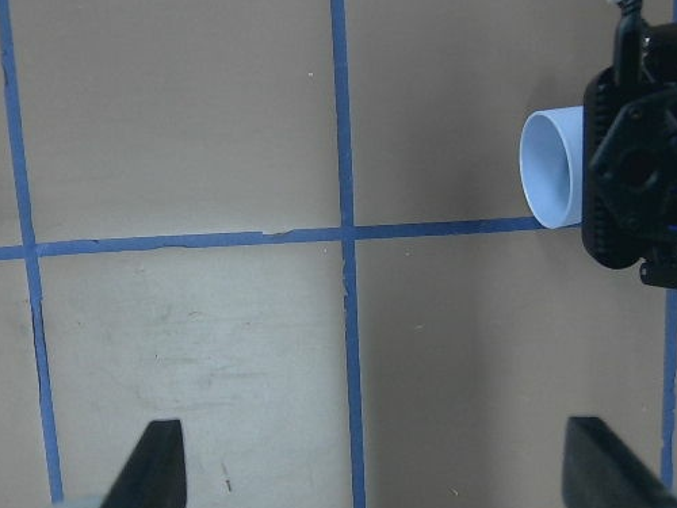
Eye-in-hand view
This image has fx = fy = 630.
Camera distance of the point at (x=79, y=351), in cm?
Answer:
approx. 48 cm
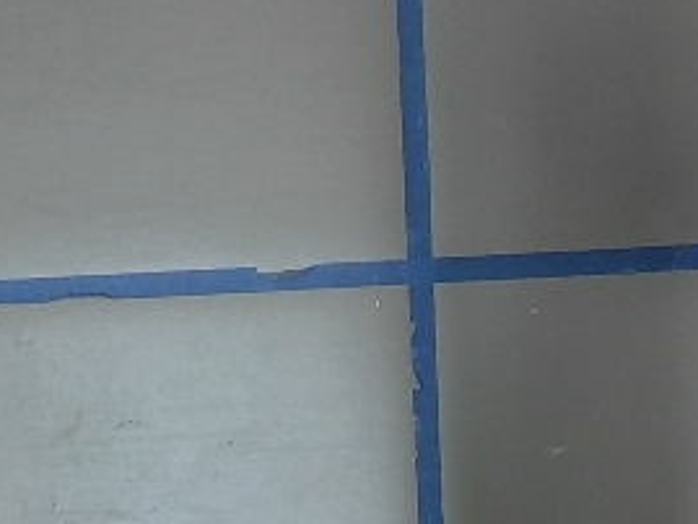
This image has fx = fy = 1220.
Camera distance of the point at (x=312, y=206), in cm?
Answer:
approx. 47 cm
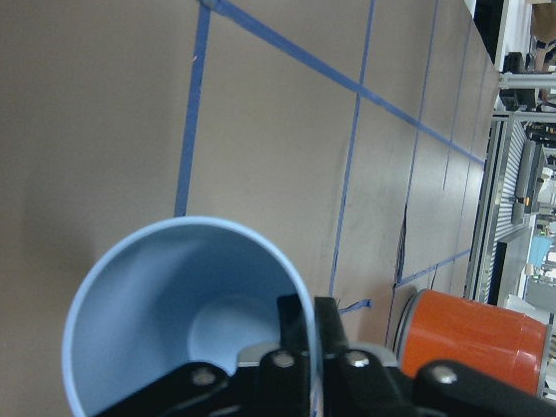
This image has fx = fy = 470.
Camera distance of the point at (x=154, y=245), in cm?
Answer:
approx. 16 cm
